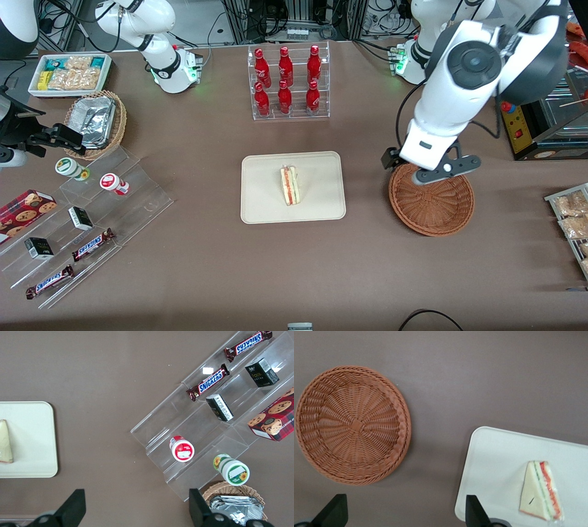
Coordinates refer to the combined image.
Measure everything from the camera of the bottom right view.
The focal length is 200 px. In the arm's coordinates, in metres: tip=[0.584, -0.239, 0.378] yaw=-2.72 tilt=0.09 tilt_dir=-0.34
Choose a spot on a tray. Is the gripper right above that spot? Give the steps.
Tray: at (494, 466)
Where the gripper would land: (427, 437)
Gap right in the picture ≈ 0.177 m
Gap up in the picture ≈ -0.078 m
Picture right, in the arm's axes = (cos(yaw), sin(yaw)) = (cos(-2.72), sin(-2.72)) = (-0.912, -0.409)
Picture up, in the arm's axes = (-sin(yaw), cos(yaw)) = (0.409, -0.912)
Move = gap right × picture right + gap up × picture up = 0.177 × (-0.912, -0.409) + (-0.078) × (0.409, -0.912) = (-0.193, -0.001) m
Goal = tip + move = (0.584, -0.239) + (-0.193, -0.001) = (0.391, -0.240) m
Distance to move = √((-0.193)² + (-0.001)²) = 0.193 m
Lined up (within 0.02 m)? 0.193 ≥ 0.02, so no
